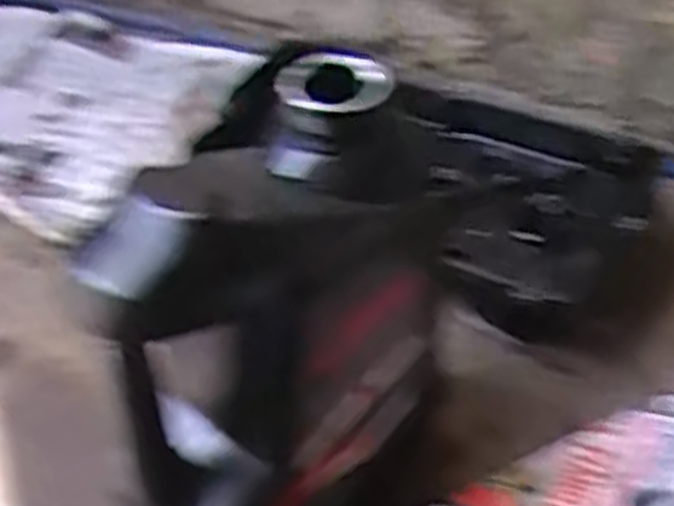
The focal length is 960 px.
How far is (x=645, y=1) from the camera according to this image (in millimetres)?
750

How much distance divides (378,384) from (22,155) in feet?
1.593

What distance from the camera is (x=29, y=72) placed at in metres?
0.934

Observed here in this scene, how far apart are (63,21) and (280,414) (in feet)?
1.761

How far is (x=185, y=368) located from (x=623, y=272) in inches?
14.87

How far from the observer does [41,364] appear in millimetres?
729

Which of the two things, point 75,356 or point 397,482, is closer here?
point 397,482

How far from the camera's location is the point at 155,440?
49.8 centimetres

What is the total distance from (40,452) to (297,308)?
0.281 metres

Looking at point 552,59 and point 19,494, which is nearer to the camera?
point 19,494

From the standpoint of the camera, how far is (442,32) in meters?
0.865

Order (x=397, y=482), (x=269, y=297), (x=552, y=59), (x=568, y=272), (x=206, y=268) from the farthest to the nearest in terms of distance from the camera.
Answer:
(x=552, y=59)
(x=568, y=272)
(x=397, y=482)
(x=269, y=297)
(x=206, y=268)

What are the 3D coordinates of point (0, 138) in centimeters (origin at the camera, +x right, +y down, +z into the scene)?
(-33.3, -11.3, 95.8)

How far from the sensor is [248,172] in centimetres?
46.7

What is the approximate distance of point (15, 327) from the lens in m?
0.740

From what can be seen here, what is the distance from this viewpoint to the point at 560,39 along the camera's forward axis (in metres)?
0.805

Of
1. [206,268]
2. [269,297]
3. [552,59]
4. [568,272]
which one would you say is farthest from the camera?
[552,59]

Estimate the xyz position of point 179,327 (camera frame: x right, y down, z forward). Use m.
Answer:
(-0.069, 0.033, 0.423)

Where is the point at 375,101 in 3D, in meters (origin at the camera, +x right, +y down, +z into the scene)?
(0.018, -0.071, 0.447)

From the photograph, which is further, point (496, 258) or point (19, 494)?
point (496, 258)

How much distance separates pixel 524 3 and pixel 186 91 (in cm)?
33.0

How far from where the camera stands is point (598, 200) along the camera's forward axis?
2.350 ft

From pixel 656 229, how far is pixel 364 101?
40.5cm
